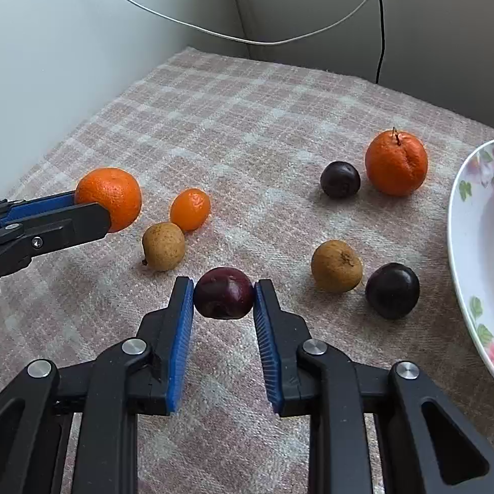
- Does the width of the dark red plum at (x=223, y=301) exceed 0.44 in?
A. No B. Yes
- B
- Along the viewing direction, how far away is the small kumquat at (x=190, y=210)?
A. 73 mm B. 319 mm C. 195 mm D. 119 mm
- C
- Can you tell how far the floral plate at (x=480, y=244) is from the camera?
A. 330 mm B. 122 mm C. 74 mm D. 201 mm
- B
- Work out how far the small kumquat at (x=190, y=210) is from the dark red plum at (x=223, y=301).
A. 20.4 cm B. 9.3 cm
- B
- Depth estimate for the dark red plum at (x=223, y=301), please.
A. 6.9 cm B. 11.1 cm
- B
